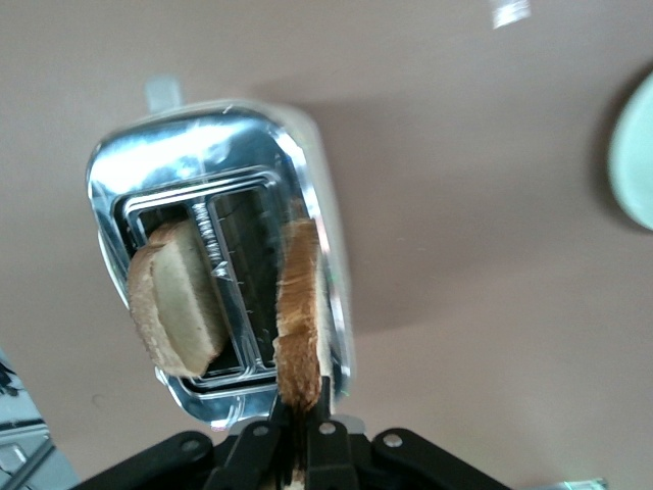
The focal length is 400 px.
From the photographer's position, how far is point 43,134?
0.42 metres

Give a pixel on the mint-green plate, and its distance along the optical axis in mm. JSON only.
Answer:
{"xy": [638, 153], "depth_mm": 409}

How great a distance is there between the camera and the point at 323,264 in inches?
10.78

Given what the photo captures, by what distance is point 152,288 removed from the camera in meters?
0.24

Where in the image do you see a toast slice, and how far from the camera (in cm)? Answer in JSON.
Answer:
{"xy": [300, 316], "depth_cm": 15.0}

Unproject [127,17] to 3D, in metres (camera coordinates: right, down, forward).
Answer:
(-0.198, -0.226, 0.383)

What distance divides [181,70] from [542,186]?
402 millimetres

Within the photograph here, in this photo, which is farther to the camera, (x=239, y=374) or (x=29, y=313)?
(x=29, y=313)

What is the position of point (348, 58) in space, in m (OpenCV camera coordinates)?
(0.019, -0.190, 0.393)

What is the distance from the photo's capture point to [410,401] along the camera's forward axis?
1.759ft

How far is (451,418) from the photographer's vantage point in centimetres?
54.5

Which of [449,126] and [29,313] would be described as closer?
[449,126]

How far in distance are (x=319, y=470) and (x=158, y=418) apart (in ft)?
1.82

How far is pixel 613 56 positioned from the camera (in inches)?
15.26

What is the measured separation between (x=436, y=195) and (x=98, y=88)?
0.37 m

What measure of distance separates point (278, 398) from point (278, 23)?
0.37 metres

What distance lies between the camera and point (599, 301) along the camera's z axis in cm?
47.9

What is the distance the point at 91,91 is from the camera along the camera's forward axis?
40.6 centimetres

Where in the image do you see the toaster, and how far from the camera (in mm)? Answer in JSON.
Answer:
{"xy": [204, 153], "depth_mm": 246}

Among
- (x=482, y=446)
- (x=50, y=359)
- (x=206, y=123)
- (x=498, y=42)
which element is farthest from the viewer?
(x=482, y=446)
